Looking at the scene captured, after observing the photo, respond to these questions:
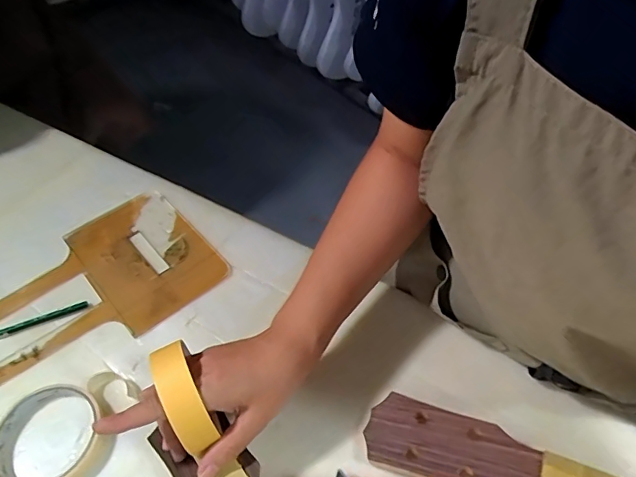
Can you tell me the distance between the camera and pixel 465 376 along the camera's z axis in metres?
0.430

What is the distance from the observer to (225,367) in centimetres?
33.7

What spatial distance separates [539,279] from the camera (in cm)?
24.7

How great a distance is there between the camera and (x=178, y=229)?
534 millimetres

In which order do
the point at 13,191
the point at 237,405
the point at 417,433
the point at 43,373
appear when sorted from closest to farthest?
1. the point at 237,405
2. the point at 417,433
3. the point at 43,373
4. the point at 13,191

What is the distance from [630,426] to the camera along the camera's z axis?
1.331ft

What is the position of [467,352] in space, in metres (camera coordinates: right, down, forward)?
(0.138, 0.106, 0.442)

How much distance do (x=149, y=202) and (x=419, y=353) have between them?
0.353m

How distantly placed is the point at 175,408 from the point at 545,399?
1.032 feet

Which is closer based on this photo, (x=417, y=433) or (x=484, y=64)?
(x=484, y=64)

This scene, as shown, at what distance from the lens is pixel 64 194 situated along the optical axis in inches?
22.83

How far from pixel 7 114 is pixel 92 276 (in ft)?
1.218

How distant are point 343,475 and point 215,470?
10.7 centimetres

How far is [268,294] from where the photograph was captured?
1.599 feet

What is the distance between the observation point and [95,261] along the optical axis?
502 millimetres

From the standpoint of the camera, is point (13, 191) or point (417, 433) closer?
point (417, 433)

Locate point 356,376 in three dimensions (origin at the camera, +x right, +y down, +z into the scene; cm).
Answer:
(3.5, 13.1, 44.5)

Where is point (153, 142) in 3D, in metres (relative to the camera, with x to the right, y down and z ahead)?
(-0.418, -0.244, 1.185)

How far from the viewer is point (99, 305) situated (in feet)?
1.533

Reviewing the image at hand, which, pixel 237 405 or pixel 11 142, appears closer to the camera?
pixel 237 405

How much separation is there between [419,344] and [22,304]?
15.72 inches

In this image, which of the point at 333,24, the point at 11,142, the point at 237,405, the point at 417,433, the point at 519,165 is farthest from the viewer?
the point at 333,24

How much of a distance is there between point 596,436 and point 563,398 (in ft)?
0.121
